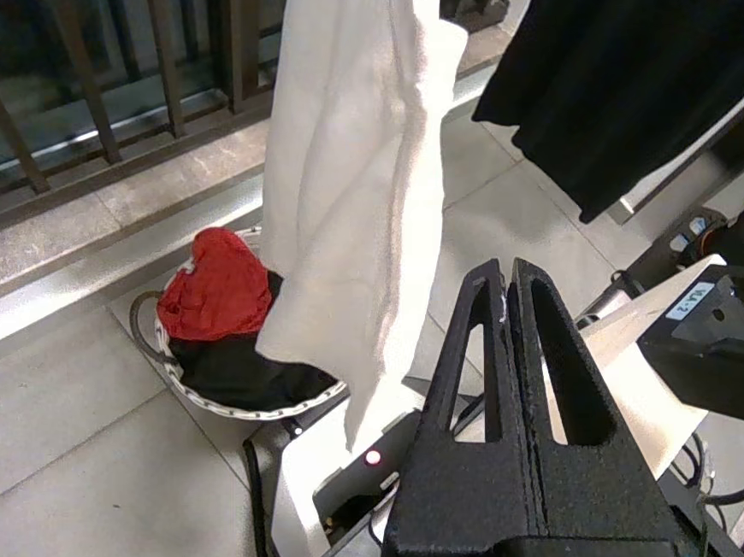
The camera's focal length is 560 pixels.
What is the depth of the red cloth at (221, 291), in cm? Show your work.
True size: about 18.0 cm
Edge pixels: (195, 340), (247, 247)
Apparent size = sqrt((247 - 195)^2 + (340 - 247)^2) = 107 px
Distance = focal length * true size / apparent size = 560 * 18.0 / 107 = 94.2 cm
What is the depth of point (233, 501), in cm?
111.0
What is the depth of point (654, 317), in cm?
32.1
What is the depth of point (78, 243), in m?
0.97
